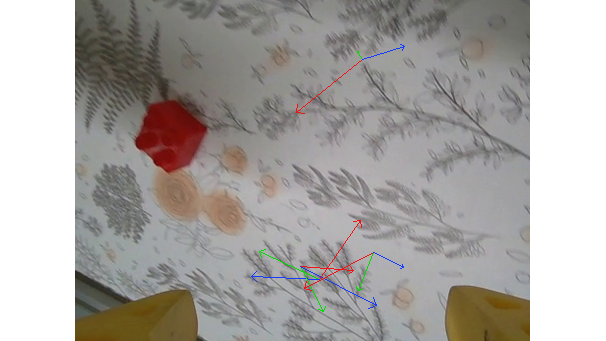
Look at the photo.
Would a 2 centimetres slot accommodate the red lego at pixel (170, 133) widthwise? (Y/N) N
